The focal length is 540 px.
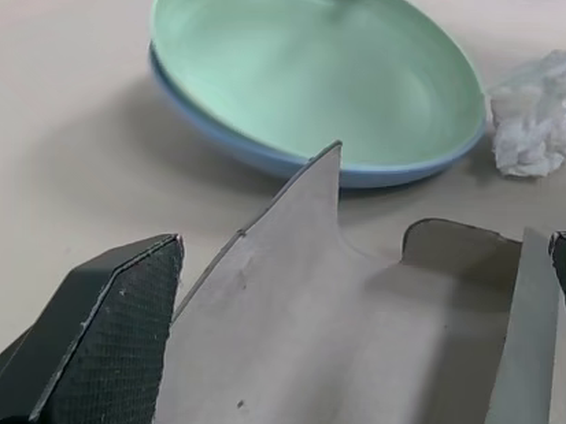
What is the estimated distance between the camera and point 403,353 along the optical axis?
0.601ft

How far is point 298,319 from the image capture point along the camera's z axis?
0.194 metres

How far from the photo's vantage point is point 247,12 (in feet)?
1.036

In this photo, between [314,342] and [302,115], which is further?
[302,115]

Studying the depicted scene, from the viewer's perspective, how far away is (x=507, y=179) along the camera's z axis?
278mm

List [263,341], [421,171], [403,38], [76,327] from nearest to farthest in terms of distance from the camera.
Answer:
1. [76,327]
2. [263,341]
3. [421,171]
4. [403,38]

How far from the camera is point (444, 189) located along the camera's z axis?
0.898 feet

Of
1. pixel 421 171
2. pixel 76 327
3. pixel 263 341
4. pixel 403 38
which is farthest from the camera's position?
pixel 403 38

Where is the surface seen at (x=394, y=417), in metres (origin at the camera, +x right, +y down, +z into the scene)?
(0.034, 0.064, 0.163)

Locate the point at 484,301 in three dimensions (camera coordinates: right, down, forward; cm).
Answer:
(7.7, 3.5, 20.1)

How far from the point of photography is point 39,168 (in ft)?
0.986

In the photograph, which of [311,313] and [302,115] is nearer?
[311,313]

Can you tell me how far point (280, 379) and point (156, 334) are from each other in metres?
0.094

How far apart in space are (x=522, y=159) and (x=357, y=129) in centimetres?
9.0

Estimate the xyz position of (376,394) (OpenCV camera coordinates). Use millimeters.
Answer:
(30, 58, 169)

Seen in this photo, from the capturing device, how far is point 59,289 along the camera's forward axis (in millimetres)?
75

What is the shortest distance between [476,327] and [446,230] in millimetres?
37

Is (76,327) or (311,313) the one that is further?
(311,313)

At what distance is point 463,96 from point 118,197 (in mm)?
198

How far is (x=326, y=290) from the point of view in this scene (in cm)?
20.5

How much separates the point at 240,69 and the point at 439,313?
177mm

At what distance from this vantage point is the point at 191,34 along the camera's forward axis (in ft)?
0.938

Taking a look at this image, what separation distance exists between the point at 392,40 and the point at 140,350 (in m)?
0.301
